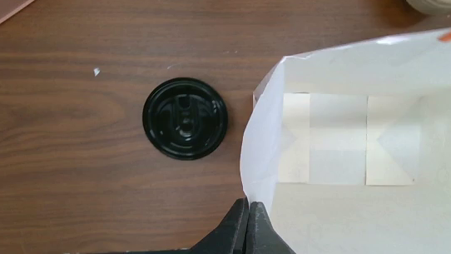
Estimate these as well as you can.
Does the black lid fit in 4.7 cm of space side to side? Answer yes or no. no
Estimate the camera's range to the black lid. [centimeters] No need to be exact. approximately 36 cm
